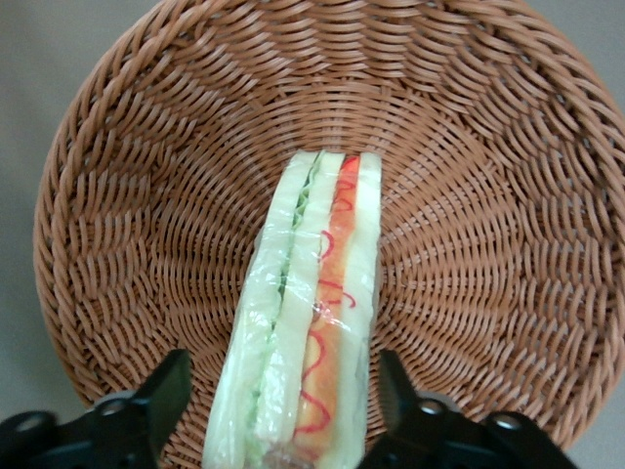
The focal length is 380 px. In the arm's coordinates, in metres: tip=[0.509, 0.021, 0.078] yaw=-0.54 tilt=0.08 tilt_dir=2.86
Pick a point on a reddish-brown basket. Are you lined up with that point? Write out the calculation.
Reddish-brown basket: at (126, 196)
Spot straight below the gripper: (287, 360)
Offset right in the picture ≈ -0.096 m
Offset up in the picture ≈ 0.067 m
Picture right, in the arm's axes = (cos(yaw), sin(yaw)) = (cos(-0.54), sin(-0.54)) = (0.858, -0.514)
Picture up, in the arm's axes = (-sin(yaw), cos(yaw)) = (0.514, 0.858)
Move = offset right × picture right + offset up × picture up = -0.096 × (0.858, -0.514) + 0.067 × (0.514, 0.858) = (-0.048, 0.107) m
Goal = tip + move = (0.509, 0.021) + (-0.048, 0.107) = (0.461, 0.128) m
Distance to move = √((-0.048)² + 0.107²) = 0.117 m
Lined up (within 0.02 m)? 0.117 ≥ 0.02, so no
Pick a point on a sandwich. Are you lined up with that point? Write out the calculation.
Sandwich: at (308, 321)
Spot straight below the gripper: (287, 360)
Offset right in the picture ≈ 0.010 m
Offset up in the picture ≈ 0.027 m
Picture right, in the arm's axes = (cos(yaw), sin(yaw)) = (cos(-0.54), sin(-0.54)) = (0.858, -0.514)
Picture up, in the arm's axes = (-sin(yaw), cos(yaw)) = (0.514, 0.858)
Move = offset right × picture right + offset up × picture up = 0.010 × (0.858, -0.514) + 0.027 × (0.514, 0.858) = (0.022, 0.018) m
Goal = tip + move = (0.509, 0.021) + (0.022, 0.018) = (0.531, 0.039) m
Distance to move = √(0.022² + 0.018²) = 0.028 m
Lined up (within 0.02 m)? 0.028 ≥ 0.02, so no
